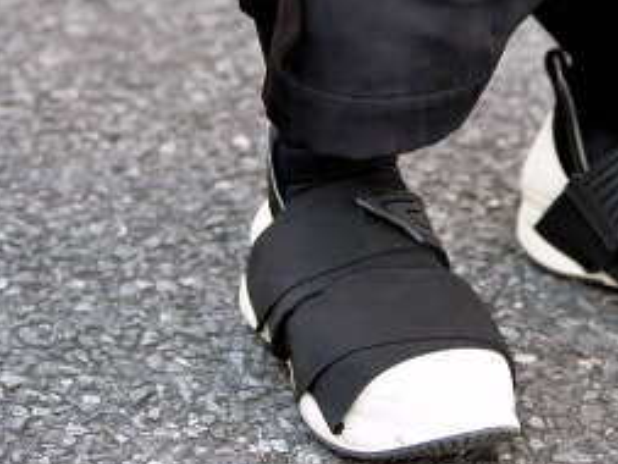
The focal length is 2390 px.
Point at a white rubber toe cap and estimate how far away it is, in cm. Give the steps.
Position in the image: (426, 404)
Endpoints: (311, 428), (511, 382)
Apparent span = √((511 − 311)² + (428 − 382)²) = 205 px
Real span ≈ 10.9 cm
Distance from the camera = focal length × real span / apparent span = 2390 × 10.9 / 205 = 127.1 cm
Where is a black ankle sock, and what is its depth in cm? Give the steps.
Position in the image: (316, 167)
Endpoints: (274, 169), (396, 162)
Apparent span = √((396 − 274)² + (169 − 162)²) = 122 px
Real span ≈ 7.0 cm
Distance from the camera = focal length × real span / apparent span = 2390 × 7.0 / 122 = 137.1 cm
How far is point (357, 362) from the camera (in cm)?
127.5
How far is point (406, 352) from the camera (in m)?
1.276
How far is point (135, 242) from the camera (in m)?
1.495
